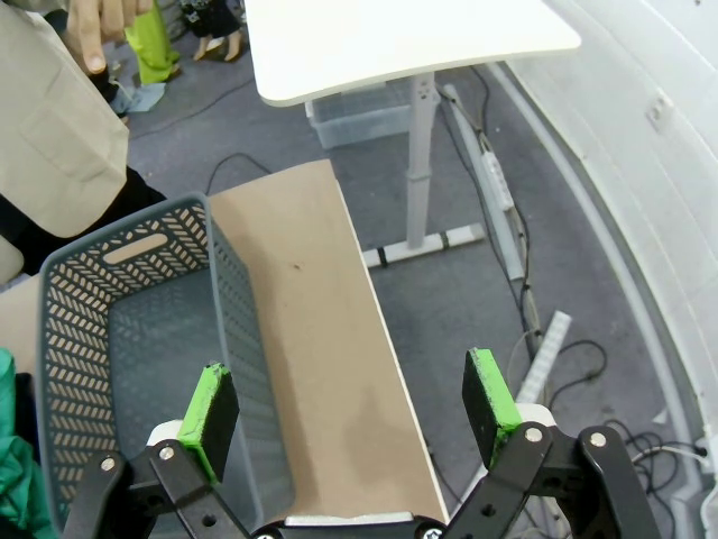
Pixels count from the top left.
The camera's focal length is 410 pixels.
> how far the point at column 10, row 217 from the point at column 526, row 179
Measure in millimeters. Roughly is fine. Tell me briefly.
Straight line: 1656 millimeters.
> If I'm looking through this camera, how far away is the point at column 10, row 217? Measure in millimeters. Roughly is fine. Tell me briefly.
I'd estimate 538 millimeters.
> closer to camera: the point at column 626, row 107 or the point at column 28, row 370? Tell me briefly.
That's the point at column 28, row 370.
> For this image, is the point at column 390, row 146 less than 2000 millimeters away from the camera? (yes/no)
Yes.
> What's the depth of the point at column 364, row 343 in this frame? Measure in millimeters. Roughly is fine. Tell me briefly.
Somewhere near 410 millimeters.
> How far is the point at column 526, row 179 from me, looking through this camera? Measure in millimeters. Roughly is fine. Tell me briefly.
Roughly 1517 millimeters from the viewpoint.
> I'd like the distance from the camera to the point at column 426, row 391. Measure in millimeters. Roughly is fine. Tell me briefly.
That's 1252 millimeters.
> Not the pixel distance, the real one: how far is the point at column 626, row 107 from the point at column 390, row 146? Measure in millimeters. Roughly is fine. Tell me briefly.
I'd say 953 millimeters.
